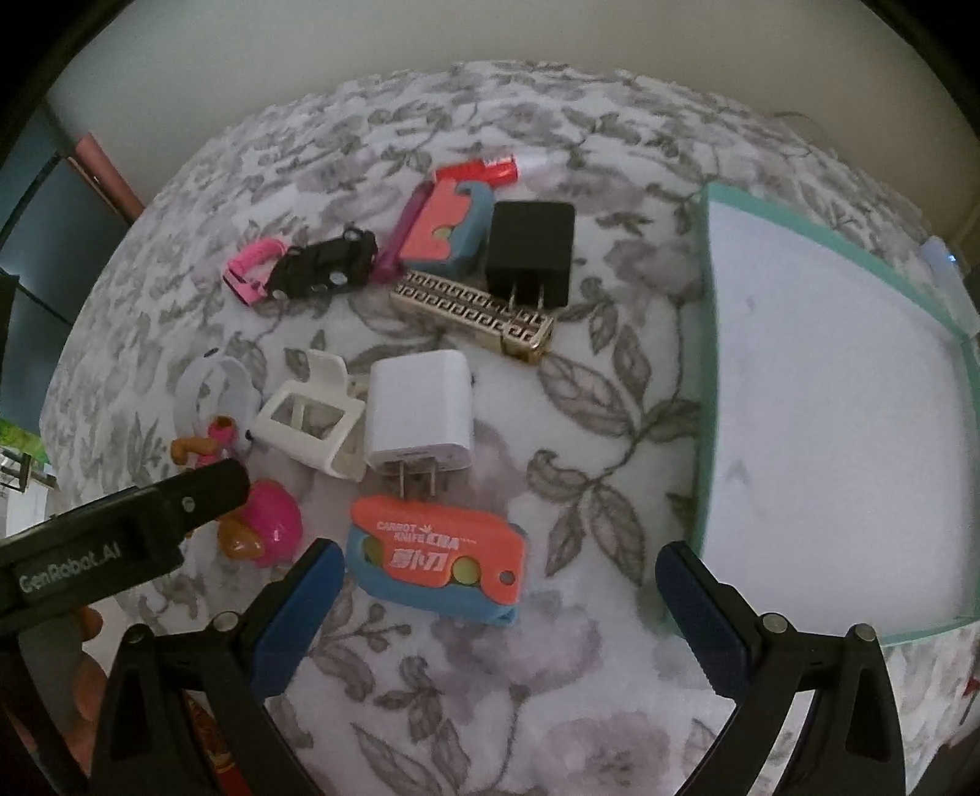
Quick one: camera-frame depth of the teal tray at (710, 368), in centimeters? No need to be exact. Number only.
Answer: 14
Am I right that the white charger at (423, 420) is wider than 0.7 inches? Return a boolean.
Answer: true
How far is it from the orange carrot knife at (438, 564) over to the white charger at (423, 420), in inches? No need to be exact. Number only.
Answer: 2
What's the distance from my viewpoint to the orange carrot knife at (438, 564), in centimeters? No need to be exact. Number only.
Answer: 13
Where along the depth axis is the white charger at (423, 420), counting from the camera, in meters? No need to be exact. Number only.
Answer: 0.14
